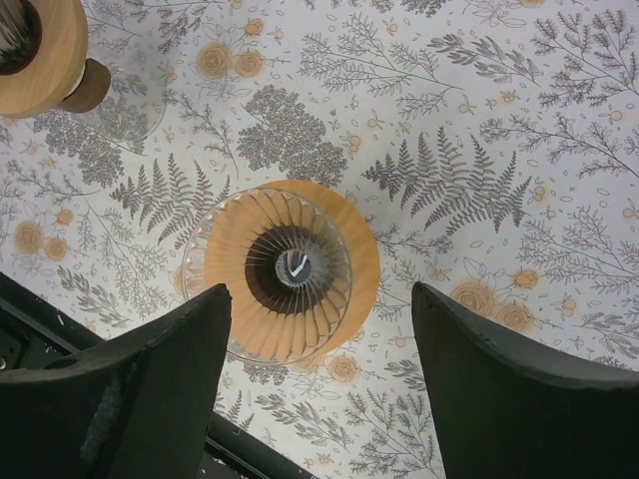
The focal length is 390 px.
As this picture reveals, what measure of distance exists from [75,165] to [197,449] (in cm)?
44.9

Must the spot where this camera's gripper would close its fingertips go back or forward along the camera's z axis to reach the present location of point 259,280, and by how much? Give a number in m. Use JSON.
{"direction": "forward", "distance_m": 0.119}

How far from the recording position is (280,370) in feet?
1.344

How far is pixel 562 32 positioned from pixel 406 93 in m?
0.151

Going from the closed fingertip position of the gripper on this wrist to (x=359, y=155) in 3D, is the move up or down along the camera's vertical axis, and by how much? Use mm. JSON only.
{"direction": "up", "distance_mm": 109}

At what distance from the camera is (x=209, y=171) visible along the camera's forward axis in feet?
1.383

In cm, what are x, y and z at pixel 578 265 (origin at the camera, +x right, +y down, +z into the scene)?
(23.7, 2.1, 36.0)

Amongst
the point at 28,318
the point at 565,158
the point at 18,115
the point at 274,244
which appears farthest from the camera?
the point at 28,318

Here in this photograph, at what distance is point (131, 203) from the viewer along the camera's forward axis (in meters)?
0.438

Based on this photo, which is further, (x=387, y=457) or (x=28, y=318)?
(x=28, y=318)

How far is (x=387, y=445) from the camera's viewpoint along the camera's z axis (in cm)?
39.1

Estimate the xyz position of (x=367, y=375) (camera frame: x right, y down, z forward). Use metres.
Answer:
(0.045, 0.133, 0.394)

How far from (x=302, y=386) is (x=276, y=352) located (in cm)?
16.4

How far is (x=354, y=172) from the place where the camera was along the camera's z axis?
0.395 m

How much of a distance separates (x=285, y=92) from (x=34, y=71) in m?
0.214

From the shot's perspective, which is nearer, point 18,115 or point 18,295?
point 18,115

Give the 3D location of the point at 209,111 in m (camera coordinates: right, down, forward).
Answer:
(-0.124, -0.143, 0.421)

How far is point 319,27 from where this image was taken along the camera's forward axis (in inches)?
15.76

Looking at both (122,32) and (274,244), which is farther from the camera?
(122,32)

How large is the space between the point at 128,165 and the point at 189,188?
0.080 m

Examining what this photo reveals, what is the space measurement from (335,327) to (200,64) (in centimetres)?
33.5

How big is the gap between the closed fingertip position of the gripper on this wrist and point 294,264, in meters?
0.120

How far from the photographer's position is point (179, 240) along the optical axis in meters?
0.428

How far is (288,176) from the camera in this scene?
0.407m

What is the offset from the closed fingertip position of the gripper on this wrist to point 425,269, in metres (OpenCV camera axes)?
(0.102, 0.006, 0.235)

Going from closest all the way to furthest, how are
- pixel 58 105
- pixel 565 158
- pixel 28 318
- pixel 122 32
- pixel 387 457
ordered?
pixel 58 105 → pixel 565 158 → pixel 387 457 → pixel 122 32 → pixel 28 318

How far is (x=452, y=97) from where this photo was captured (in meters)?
0.378
